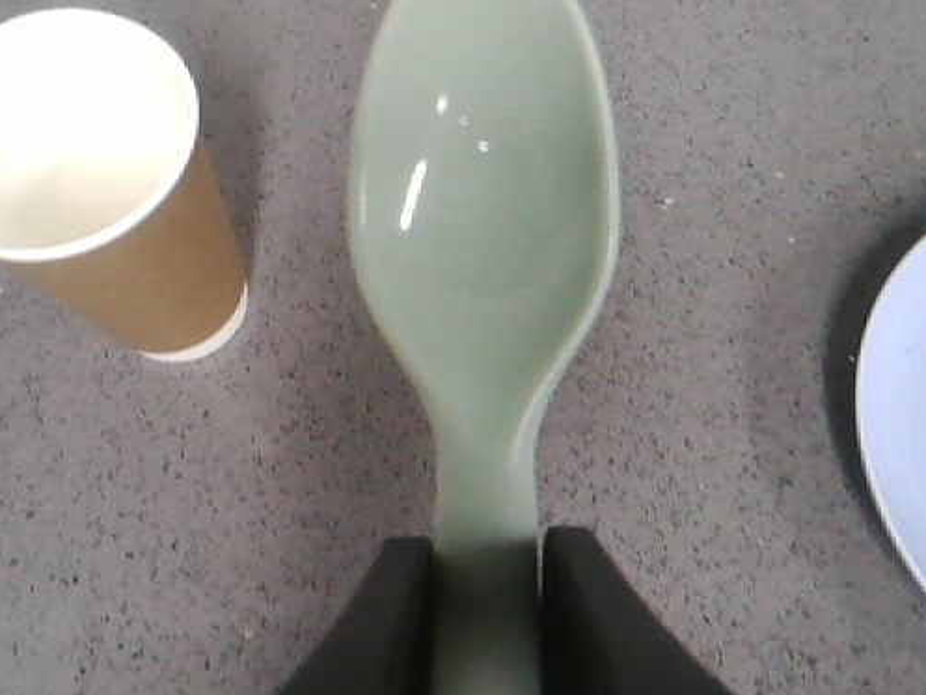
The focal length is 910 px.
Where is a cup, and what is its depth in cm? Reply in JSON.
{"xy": [58, 155], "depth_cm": 33.9}
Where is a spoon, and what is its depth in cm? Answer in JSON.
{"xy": [485, 170], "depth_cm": 13.7}
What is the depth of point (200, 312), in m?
0.36
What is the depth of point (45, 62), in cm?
31.2
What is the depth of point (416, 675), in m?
0.09
